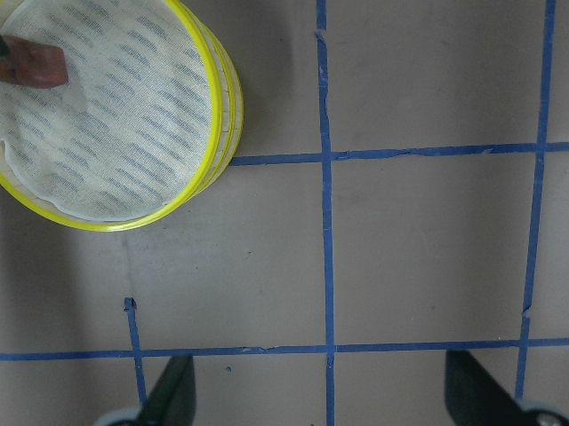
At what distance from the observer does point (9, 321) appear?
0.521 m

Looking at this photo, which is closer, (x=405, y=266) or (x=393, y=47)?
(x=393, y=47)

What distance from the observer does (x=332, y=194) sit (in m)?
0.473

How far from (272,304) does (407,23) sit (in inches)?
13.78

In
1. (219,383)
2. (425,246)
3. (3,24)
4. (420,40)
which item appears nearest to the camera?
(3,24)

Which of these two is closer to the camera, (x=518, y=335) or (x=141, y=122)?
(x=141, y=122)

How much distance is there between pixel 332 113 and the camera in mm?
454

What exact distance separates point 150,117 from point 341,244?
251 mm

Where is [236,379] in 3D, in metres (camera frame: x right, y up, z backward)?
(-0.064, -0.213, -0.528)

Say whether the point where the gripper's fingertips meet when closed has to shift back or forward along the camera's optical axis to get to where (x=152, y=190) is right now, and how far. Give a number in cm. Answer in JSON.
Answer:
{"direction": "forward", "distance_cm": 22.6}

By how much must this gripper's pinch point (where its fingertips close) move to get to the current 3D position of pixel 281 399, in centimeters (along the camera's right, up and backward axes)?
(-1.8, -18.3, -37.2)

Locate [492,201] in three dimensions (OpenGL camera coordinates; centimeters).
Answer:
(23.4, 1.4, -46.9)

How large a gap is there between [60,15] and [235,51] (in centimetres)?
16.6

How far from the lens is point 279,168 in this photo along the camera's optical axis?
0.469 m

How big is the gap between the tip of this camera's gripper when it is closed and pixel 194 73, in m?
0.289

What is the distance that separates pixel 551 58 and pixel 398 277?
0.943ft

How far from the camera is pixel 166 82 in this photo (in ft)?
1.207

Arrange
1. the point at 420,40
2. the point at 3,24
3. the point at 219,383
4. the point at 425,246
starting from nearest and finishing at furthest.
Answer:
the point at 3,24, the point at 420,40, the point at 425,246, the point at 219,383

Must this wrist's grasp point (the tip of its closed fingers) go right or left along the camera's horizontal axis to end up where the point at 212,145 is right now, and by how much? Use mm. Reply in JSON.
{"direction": "left", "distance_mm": 73}

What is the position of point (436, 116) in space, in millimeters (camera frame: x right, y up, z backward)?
(163, 105, -451)

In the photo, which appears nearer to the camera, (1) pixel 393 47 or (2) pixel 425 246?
(1) pixel 393 47

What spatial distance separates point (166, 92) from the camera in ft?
1.212

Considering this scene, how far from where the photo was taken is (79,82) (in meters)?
0.371

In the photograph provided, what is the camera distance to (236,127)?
42.7 cm

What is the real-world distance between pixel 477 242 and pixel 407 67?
216 millimetres

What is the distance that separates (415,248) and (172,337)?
31.8 cm

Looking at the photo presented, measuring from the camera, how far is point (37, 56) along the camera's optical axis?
0.348 metres
